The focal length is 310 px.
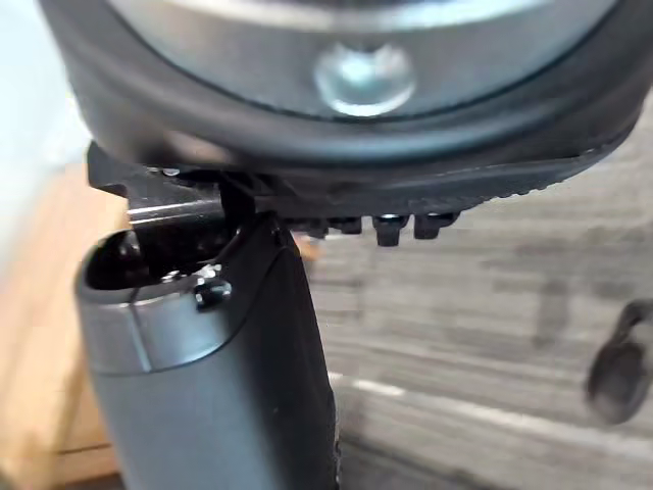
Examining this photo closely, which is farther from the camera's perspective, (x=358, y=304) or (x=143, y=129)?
(x=358, y=304)

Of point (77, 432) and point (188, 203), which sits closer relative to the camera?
point (188, 203)

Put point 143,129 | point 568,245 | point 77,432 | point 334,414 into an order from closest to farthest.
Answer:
point 143,129, point 334,414, point 77,432, point 568,245

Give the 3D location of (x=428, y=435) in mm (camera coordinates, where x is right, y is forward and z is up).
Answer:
(187, 612, -367)

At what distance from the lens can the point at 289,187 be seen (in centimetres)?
6.5

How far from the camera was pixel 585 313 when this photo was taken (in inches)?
21.63

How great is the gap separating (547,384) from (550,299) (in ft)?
0.498

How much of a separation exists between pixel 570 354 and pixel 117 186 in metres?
0.694

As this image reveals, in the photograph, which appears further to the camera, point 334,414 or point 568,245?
point 568,245

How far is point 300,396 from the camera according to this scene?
0.071 metres

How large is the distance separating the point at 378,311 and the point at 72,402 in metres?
0.566

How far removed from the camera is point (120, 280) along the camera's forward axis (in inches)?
2.47

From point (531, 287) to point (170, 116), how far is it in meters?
0.696

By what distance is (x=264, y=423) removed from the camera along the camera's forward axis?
0.062 m

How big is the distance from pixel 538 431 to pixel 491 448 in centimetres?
8.6

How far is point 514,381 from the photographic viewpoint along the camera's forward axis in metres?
0.574

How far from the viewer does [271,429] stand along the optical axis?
0.064 m

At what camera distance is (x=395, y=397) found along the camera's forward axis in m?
0.662

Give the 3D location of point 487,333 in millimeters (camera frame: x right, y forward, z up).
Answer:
(306, 615, -166)

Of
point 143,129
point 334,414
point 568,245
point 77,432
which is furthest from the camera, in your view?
point 568,245

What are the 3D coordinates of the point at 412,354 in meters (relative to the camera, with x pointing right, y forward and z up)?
(0.172, 0.671, -0.227)

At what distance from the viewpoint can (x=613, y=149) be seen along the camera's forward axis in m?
0.060
